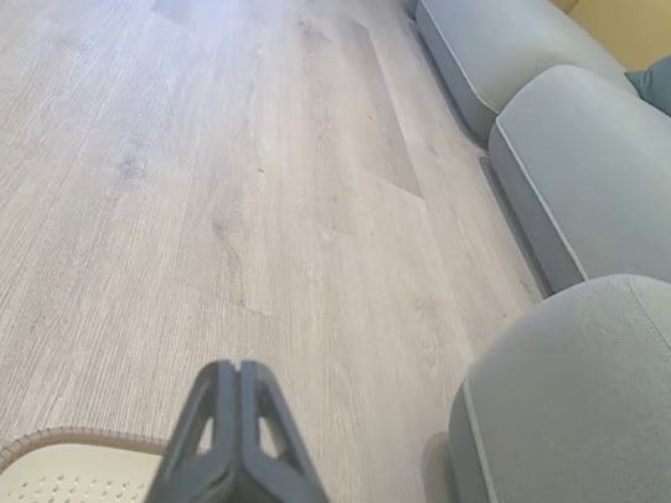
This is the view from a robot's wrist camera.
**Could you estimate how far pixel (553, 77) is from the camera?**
1730 mm

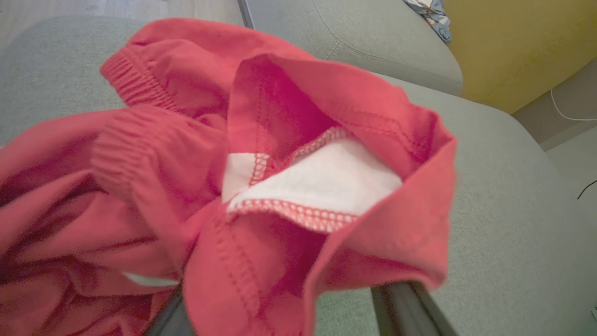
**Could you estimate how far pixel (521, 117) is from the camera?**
787 mm

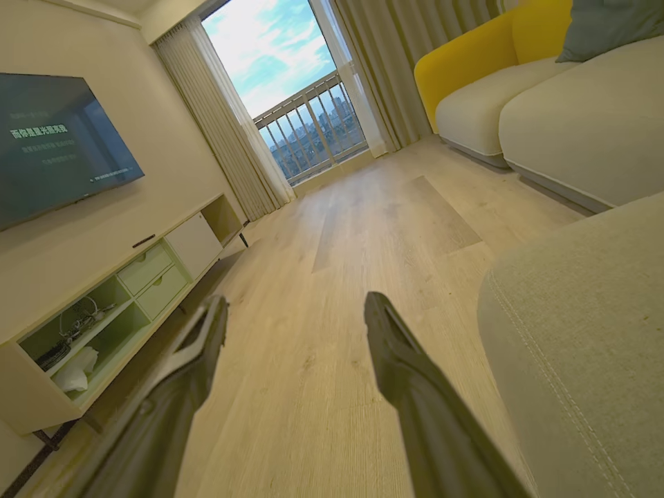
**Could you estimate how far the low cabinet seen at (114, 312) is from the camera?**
1412 mm

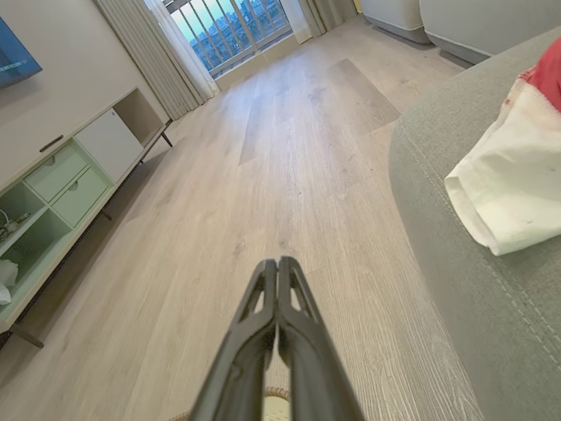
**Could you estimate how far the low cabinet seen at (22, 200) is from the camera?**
1414 mm

